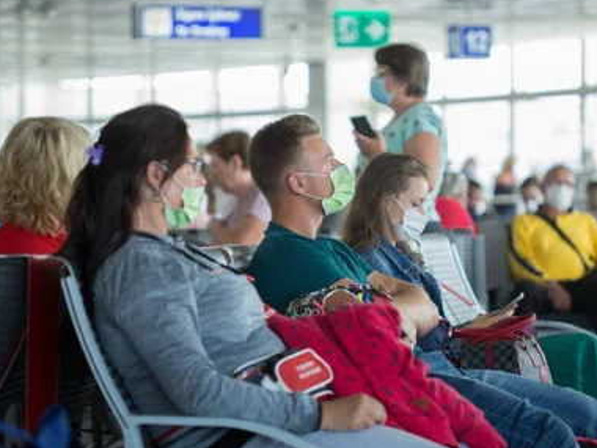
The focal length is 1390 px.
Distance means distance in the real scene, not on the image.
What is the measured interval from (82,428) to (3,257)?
0.79 m

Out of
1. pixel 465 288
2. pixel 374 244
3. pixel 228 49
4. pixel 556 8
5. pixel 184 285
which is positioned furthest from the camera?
pixel 228 49

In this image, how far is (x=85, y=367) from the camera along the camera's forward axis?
3090 mm

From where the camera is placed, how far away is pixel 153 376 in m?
2.77

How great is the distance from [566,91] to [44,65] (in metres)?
12.0

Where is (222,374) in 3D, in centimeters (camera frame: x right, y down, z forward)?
(-15, 29, 268)

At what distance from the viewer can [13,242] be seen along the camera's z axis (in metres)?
3.44

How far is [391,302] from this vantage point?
3699mm

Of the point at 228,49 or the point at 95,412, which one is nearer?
the point at 95,412

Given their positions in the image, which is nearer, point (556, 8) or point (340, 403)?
point (340, 403)

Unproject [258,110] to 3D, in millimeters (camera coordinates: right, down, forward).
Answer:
(-948, -2679, 33109)

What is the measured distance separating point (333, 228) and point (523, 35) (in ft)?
58.1

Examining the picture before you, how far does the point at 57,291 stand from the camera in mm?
2961

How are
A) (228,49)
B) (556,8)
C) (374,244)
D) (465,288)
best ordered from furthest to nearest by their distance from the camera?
1. (228,49)
2. (556,8)
3. (465,288)
4. (374,244)

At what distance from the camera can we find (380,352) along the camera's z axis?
112 inches

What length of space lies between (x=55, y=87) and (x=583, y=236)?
29859mm

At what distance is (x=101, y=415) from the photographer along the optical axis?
3.46 m

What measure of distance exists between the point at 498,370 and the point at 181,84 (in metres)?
30.4

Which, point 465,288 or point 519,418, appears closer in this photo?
point 519,418

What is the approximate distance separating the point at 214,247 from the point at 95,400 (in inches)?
20.5

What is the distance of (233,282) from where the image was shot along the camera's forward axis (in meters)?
2.86

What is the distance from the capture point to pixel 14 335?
2964 mm

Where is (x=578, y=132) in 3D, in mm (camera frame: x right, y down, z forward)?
(5218, -1697, 25828)
